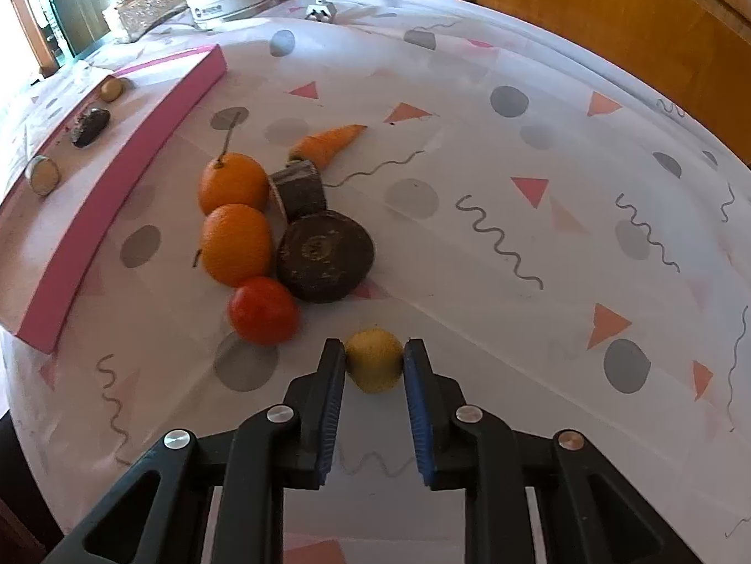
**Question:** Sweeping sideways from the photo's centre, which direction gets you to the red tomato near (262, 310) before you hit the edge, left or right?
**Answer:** Left.

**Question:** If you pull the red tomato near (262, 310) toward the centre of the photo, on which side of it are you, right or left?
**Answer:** Right.

